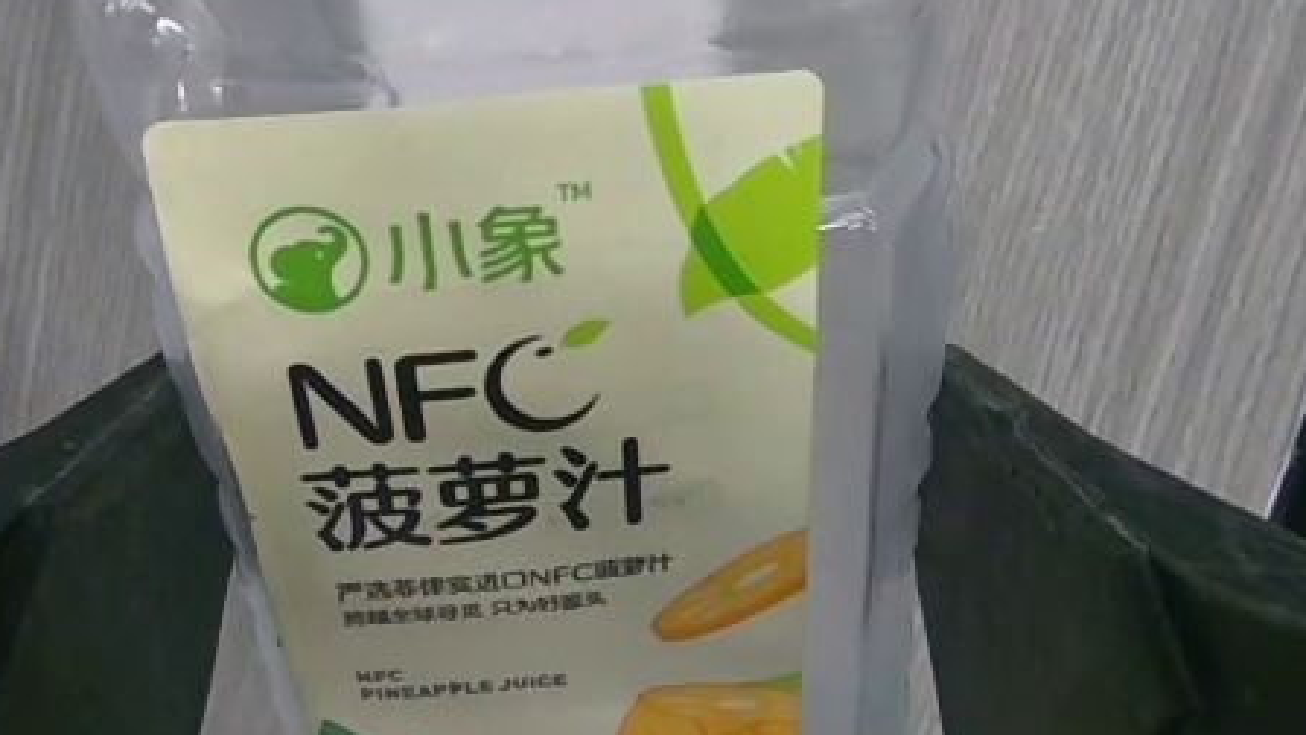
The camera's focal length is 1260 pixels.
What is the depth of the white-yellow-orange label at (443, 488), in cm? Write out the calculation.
Actual span ~ 4.8 cm
Edges: (243, 488), (806, 488)
Span in pixels = 806 - 243 = 563 px
Depth = focal length * actual span / span in pixels = 1260 * 4.8 / 563 = 10.7 cm
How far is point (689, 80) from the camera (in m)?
0.094
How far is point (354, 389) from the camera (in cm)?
10.1
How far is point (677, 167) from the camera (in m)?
0.095
